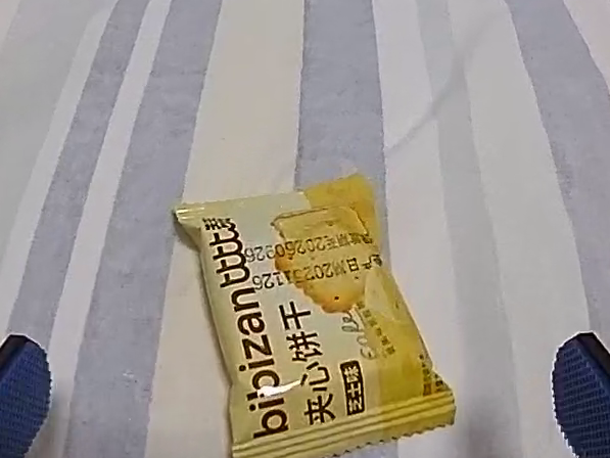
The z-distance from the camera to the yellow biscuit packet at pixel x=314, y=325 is 140 millimeters.
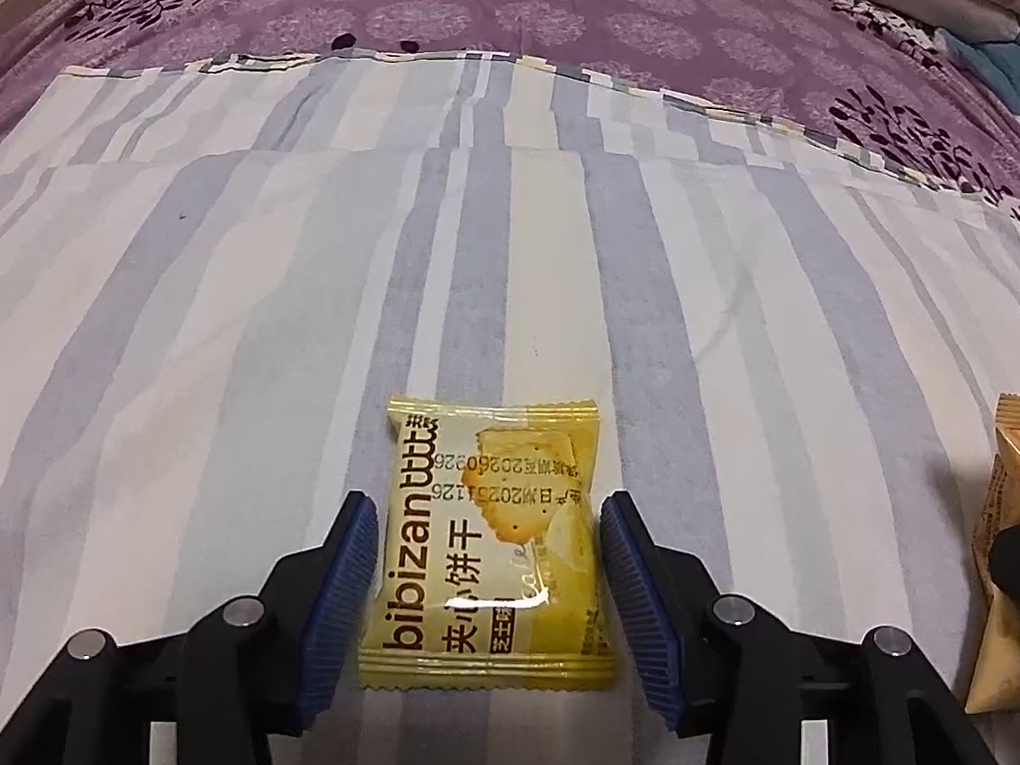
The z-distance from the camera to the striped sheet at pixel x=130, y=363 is 153 millimeters.
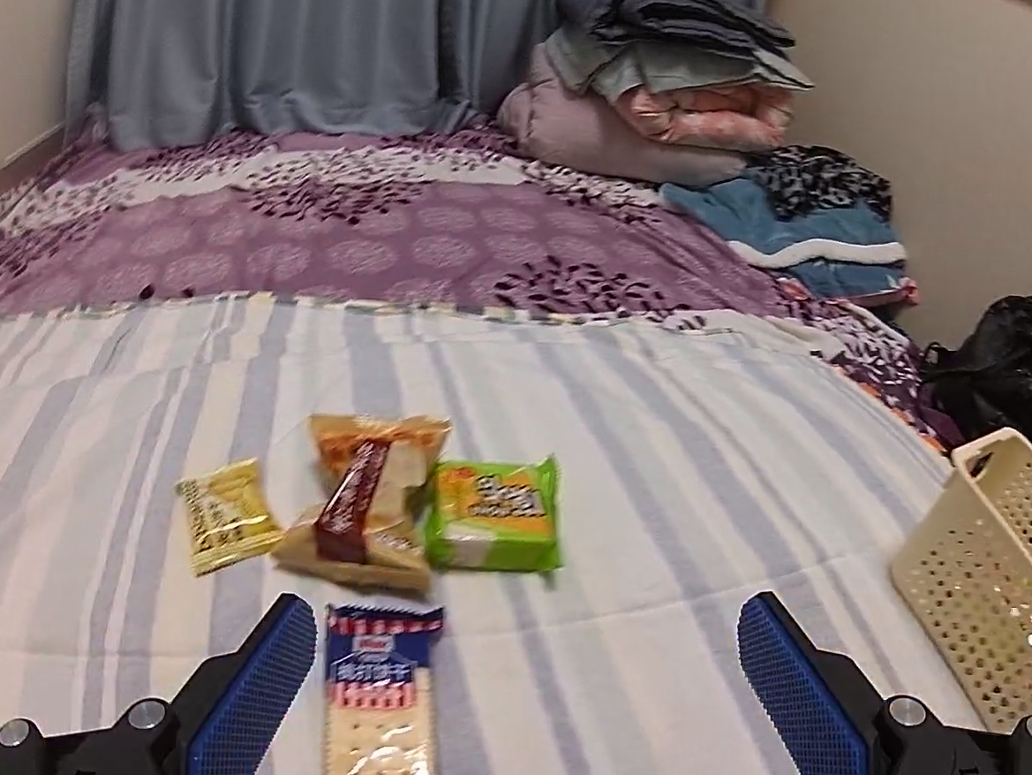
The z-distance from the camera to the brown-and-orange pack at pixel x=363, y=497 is 253 millimeters.
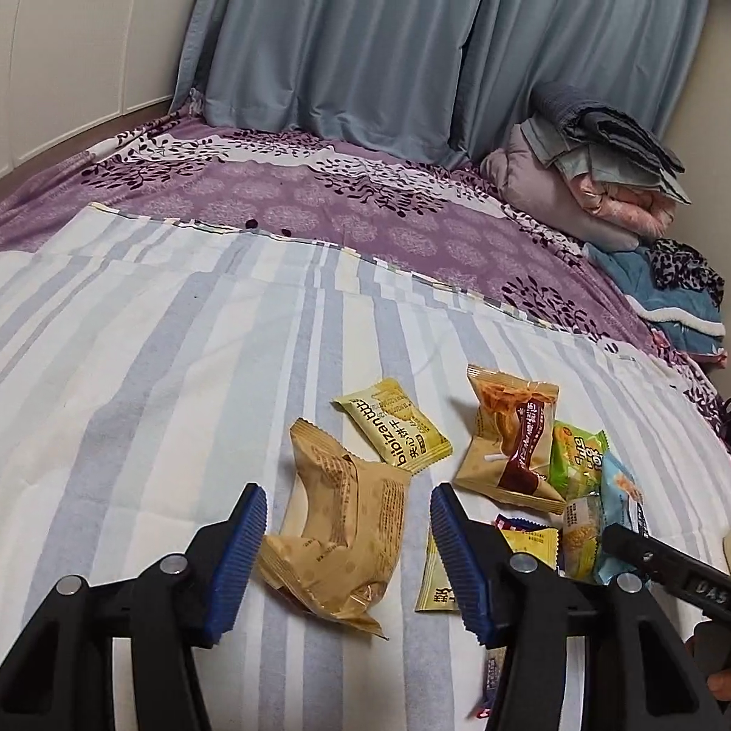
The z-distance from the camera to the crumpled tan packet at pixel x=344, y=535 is 157 millimeters.
